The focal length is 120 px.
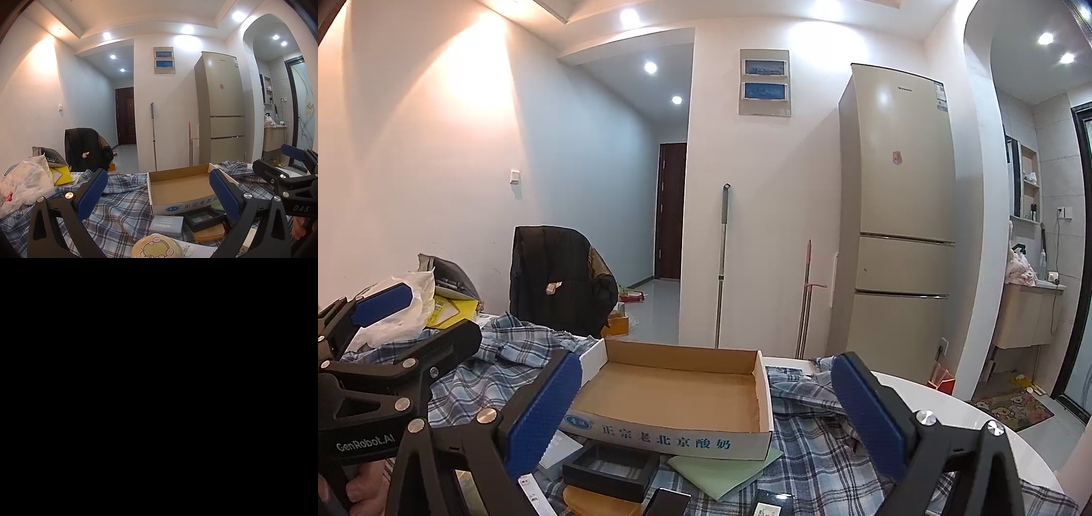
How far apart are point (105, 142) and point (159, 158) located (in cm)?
83.2

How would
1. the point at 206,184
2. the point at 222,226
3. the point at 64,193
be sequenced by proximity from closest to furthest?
1. the point at 222,226
2. the point at 64,193
3. the point at 206,184

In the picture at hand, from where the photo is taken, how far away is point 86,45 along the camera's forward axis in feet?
5.073

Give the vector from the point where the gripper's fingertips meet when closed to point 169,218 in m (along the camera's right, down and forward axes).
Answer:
(0.024, 0.146, 0.086)

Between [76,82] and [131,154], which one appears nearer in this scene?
[76,82]

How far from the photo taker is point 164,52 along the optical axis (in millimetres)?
1644

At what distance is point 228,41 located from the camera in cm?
149.9

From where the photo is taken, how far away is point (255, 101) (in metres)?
1.299

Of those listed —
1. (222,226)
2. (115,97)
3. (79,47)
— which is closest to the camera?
(222,226)

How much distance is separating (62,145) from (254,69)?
10.800ft

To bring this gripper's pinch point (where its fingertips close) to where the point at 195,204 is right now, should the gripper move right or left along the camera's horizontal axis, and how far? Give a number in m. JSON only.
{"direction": "right", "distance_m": 0.086}

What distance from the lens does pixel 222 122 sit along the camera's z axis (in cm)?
128.3

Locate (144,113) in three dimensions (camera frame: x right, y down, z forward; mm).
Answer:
(-209, -305, 1770)

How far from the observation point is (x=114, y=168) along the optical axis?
7.357 feet

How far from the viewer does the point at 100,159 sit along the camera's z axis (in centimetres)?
136.2

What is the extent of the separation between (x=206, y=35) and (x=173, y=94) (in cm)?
138.3

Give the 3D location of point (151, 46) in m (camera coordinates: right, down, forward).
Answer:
(-0.120, -1.455, 1.637)

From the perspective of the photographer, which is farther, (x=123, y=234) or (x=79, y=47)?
(x=79, y=47)

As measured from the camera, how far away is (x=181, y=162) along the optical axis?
6.006ft

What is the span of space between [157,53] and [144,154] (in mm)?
1645

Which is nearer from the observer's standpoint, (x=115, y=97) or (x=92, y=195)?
(x=92, y=195)

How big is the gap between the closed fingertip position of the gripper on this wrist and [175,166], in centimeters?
179.3

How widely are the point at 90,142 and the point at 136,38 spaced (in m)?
1.853

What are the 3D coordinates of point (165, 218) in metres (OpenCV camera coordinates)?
(0.015, 0.181, 0.215)

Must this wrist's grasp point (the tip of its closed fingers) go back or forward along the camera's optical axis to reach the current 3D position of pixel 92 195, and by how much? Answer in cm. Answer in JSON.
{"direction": "back", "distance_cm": 5.6}

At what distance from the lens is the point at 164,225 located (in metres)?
0.195

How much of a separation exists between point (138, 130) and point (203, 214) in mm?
1630
